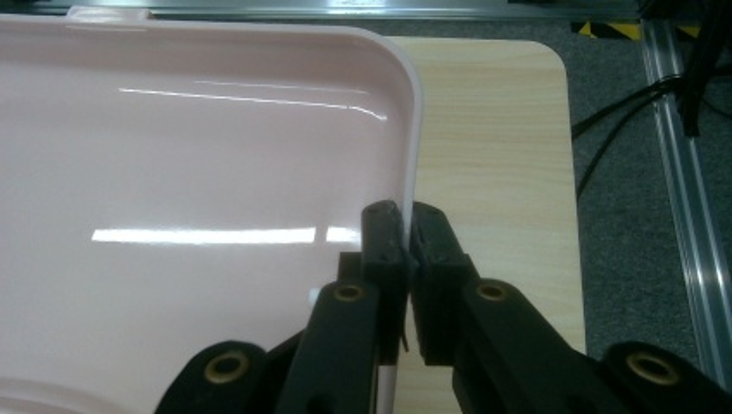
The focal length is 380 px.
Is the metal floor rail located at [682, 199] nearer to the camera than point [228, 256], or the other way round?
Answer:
point [228, 256]
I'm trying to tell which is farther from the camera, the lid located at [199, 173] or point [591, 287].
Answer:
point [591, 287]
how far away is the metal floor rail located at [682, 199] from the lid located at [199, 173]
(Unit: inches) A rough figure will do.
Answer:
roughly 40 in
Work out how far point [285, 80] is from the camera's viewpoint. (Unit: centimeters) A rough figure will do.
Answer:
roughly 17 cm
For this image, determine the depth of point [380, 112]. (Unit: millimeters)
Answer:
roughly 166 mm
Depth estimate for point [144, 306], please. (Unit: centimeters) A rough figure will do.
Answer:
roughly 17 cm
